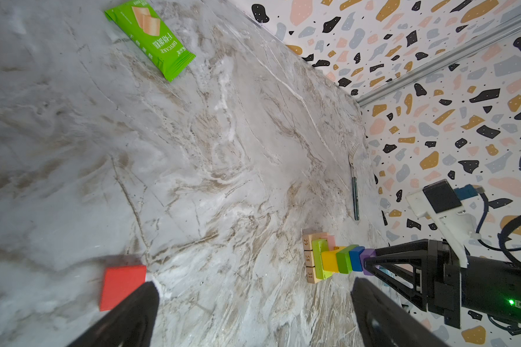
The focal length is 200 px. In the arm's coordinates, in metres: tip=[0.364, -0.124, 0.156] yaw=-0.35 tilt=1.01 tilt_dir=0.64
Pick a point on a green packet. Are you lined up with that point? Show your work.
Green packet: pixel (136, 17)
Spot straight below the gripper: (157, 272)
Gap right in the image ~ -0.067 m
Gap up in the image ~ 0.250 m
Image right, in the arm's axes = (cos(yaw), sin(yaw)) = (cos(-0.35), sin(-0.35)) = (0.939, -0.343)
Image up, in the arm's axes = (-sin(yaw), cos(yaw)) = (0.343, 0.939)
Move = gap right * image right + gap up * image up = -0.067 * (0.939, -0.343) + 0.250 * (0.343, 0.939) = (0.023, 0.258) m
Goal = tip + move = (0.364, -0.124) + (0.023, 0.258) = (0.387, 0.134) m
Distance to move = sqrt(0.023**2 + 0.258**2) = 0.259 m
Lined up (within 0.02 m)? 0.259 >= 0.02, so no
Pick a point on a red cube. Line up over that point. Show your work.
Red cube: pixel (124, 279)
Spot straight below the gripper: (157, 272)
Gap right in the image ~ -0.031 m
Gap up in the image ~ -0.002 m
Image right, in the arm's axes = (cos(yaw), sin(yaw)) = (cos(-0.35), sin(-0.35)) = (0.939, -0.343)
Image up, in the arm's axes = (-sin(yaw), cos(yaw)) = (0.343, 0.939)
Move = gap right * image right + gap up * image up = -0.031 * (0.939, -0.343) + (-0.002) * (0.343, 0.939) = (-0.030, 0.009) m
Goal = tip + move = (0.364, -0.124) + (-0.030, 0.009) = (0.334, -0.115) m
Distance to move = sqrt((-0.030)**2 + 0.009**2) = 0.031 m
Lined up before the move (within 0.02 m)? 0.031 >= 0.02, so no
